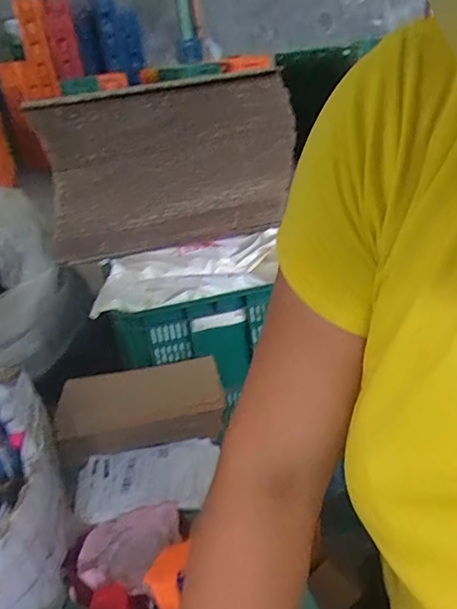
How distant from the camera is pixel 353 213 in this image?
0.217m

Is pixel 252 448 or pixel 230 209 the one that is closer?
pixel 252 448

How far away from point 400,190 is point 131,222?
0.863 metres

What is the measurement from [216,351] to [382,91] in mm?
716

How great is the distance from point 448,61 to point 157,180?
847 millimetres

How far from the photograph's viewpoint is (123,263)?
994mm

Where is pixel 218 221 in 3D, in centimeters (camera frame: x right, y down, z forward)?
(-2.2, -18.1, 106.7)

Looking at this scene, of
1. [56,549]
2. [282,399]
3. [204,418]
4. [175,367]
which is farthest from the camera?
[175,367]

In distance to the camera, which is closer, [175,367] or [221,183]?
[175,367]

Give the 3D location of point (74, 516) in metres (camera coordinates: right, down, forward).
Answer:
(-0.217, 0.300, 0.689)

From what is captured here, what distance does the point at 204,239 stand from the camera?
105.8cm

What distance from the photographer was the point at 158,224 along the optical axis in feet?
3.381

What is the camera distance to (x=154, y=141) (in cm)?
94.9

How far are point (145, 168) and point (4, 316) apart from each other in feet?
1.375

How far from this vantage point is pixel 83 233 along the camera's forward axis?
1.007 m

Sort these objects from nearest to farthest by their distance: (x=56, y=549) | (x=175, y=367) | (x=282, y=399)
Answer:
(x=282, y=399)
(x=56, y=549)
(x=175, y=367)

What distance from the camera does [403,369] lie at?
203 millimetres

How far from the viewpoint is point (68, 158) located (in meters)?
0.914

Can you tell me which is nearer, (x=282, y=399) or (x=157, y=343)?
(x=282, y=399)

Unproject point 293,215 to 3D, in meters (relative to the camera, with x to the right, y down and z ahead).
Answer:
(0.034, -0.047, 0.259)

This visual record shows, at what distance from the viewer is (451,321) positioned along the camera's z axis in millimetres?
185

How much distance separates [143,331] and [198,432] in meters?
0.195

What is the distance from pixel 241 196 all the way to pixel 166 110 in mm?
239
